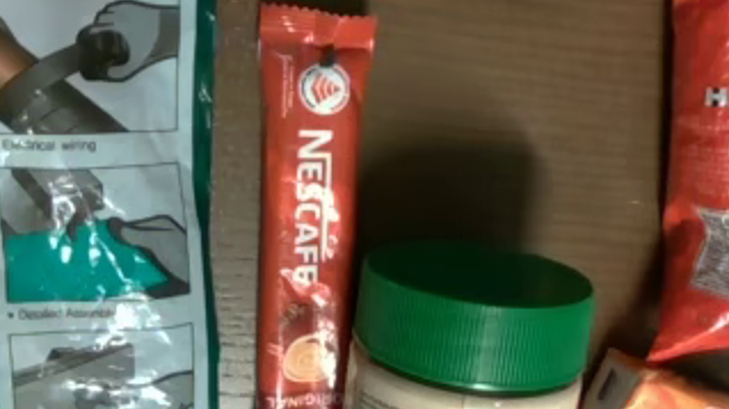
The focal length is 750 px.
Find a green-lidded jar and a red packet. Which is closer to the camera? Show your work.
Green-lidded jar: pixel (474, 318), depth ≈ 18.2 cm
Red packet: pixel (316, 44), depth ≈ 21.0 cm
Compare the depths: 18.2 < 21.0
Answer: green-lidded jar
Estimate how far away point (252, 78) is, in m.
0.217
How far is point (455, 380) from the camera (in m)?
0.186
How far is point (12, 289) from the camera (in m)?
0.202
